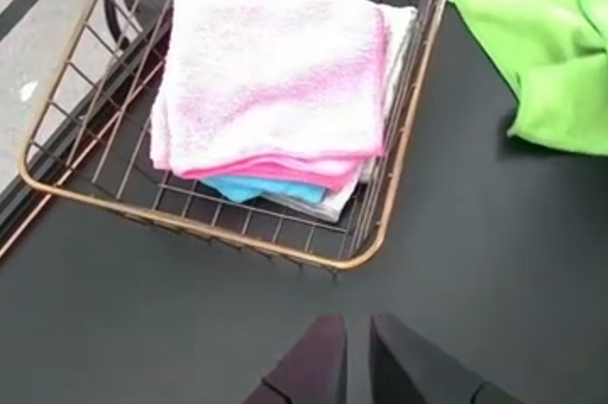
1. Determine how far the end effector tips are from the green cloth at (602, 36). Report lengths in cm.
42.7 cm
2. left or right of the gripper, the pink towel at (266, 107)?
left
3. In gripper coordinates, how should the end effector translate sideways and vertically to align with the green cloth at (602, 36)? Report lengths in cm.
right by 21.9 cm, up by 6.4 cm
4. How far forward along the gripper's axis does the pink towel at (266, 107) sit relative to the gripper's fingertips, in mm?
294 mm
